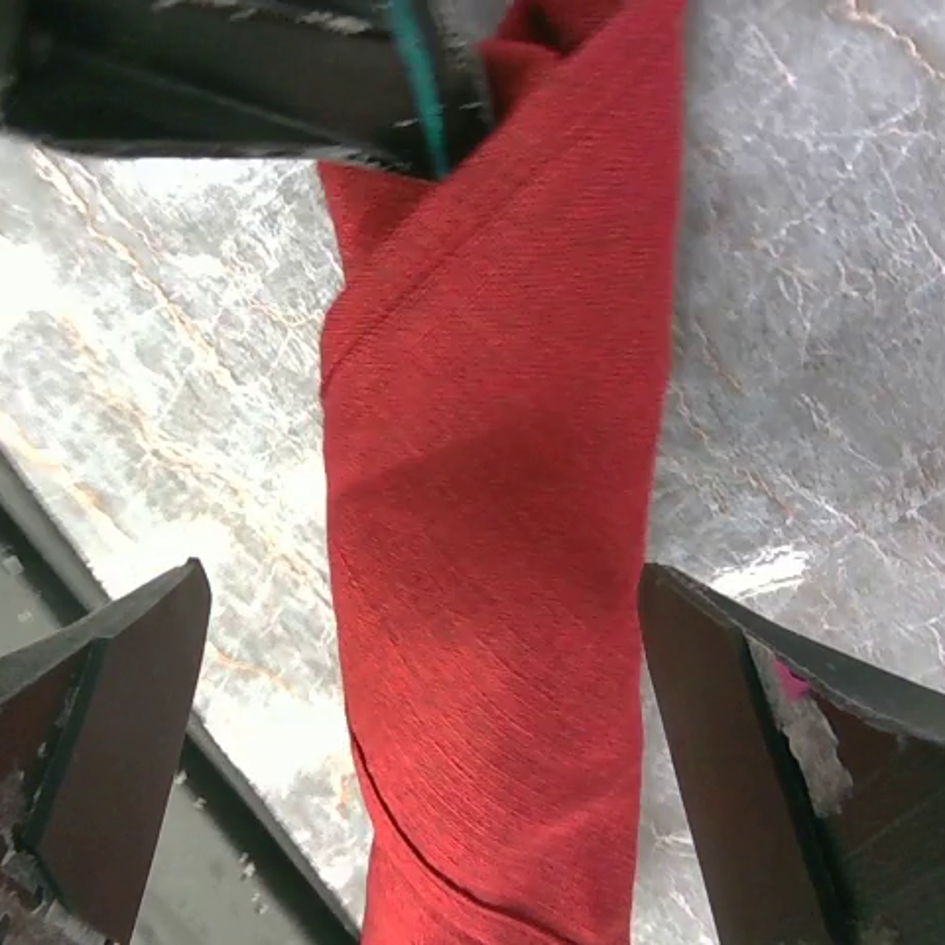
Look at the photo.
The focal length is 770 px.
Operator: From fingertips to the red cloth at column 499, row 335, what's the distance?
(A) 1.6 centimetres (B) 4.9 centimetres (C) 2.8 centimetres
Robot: B
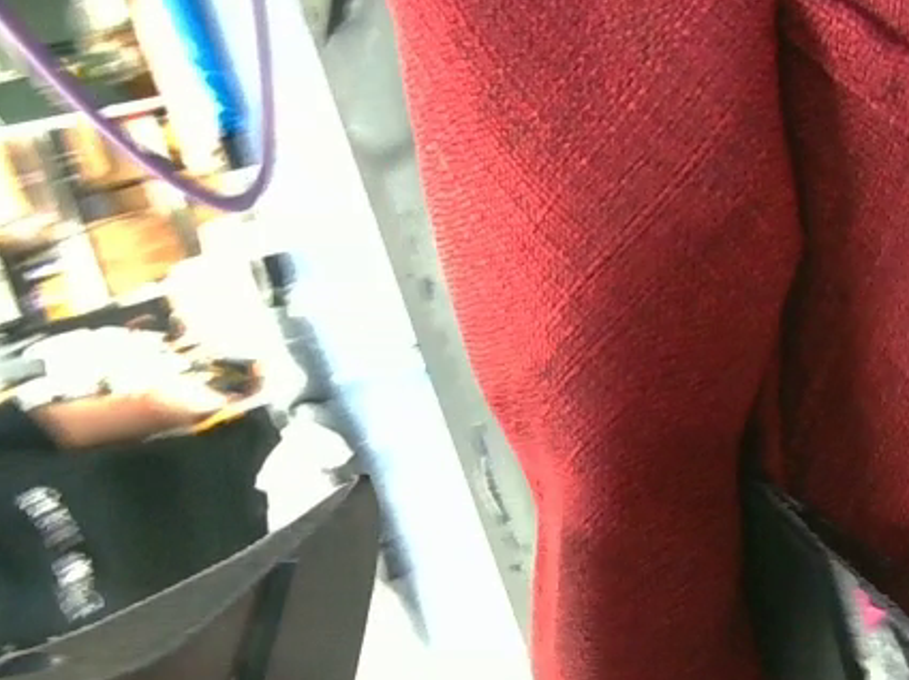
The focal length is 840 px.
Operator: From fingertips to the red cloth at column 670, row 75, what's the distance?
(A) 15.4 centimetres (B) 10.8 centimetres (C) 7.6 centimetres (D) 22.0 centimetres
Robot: C
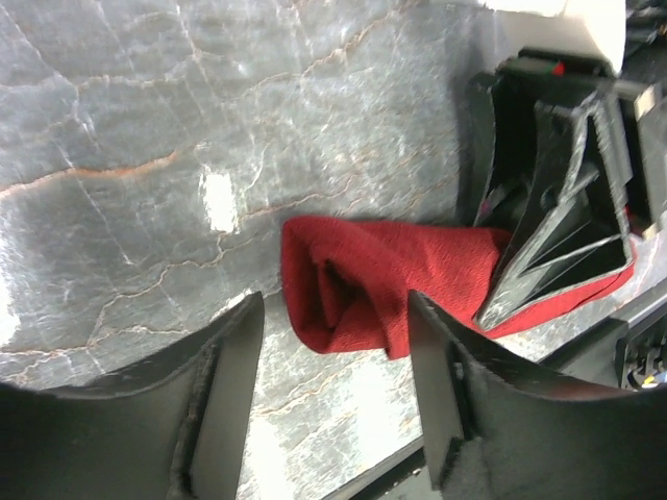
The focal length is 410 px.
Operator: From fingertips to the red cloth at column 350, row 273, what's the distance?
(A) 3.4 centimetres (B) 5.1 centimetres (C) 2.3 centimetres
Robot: C
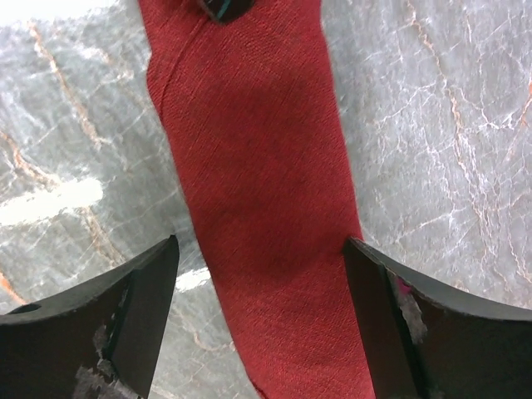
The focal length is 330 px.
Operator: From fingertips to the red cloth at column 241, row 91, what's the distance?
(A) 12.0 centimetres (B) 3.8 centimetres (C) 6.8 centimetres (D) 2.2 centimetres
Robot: C
